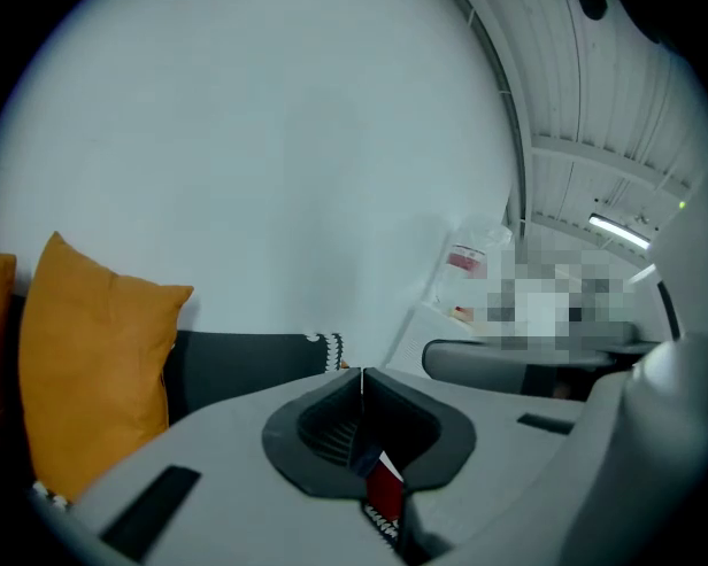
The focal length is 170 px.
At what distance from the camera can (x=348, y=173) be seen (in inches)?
17.59

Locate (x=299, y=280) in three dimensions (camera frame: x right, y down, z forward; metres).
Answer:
(-0.156, -0.007, 0.484)

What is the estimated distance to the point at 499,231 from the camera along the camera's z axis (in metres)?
0.63

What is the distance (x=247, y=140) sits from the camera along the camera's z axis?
0.28 meters

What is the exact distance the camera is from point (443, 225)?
792 millimetres

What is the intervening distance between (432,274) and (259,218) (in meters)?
0.83

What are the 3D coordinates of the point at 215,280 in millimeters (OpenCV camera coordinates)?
(-330, -6, 353)

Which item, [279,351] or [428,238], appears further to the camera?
[428,238]

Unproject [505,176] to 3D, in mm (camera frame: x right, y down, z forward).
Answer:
(1465, -1057, 1197)

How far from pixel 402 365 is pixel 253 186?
977mm

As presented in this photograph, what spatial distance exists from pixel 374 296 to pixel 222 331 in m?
0.53

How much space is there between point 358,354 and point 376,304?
0.25 meters

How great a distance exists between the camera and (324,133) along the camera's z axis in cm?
36.5

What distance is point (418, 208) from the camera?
2.157ft

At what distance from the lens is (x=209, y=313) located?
0.36m

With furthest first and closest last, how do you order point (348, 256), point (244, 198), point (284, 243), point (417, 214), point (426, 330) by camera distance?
point (426, 330), point (417, 214), point (348, 256), point (284, 243), point (244, 198)

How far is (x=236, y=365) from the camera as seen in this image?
38.1 cm

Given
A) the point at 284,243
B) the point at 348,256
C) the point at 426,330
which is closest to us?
the point at 284,243

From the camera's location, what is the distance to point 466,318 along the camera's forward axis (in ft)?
2.28

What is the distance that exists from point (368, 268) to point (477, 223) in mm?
599

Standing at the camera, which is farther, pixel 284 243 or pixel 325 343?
pixel 325 343

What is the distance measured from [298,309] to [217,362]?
0.869 ft

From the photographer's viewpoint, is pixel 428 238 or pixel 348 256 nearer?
pixel 348 256
